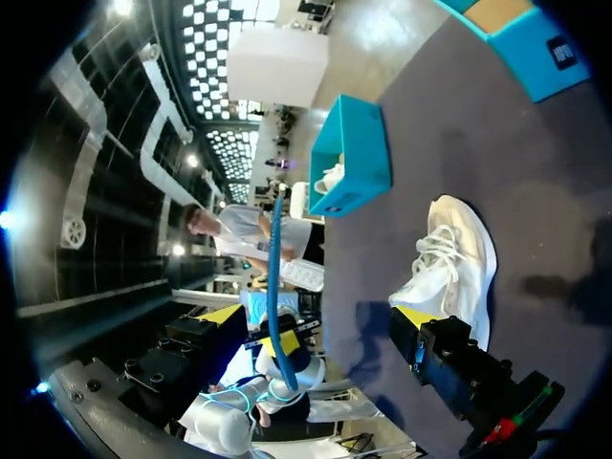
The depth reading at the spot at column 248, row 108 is 5.47 m.
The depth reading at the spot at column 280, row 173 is 6.94 m.
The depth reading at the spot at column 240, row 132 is 6.12 m.
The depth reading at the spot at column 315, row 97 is 4.90 m.
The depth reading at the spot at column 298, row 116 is 6.10 m.
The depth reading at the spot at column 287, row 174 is 6.70 m.
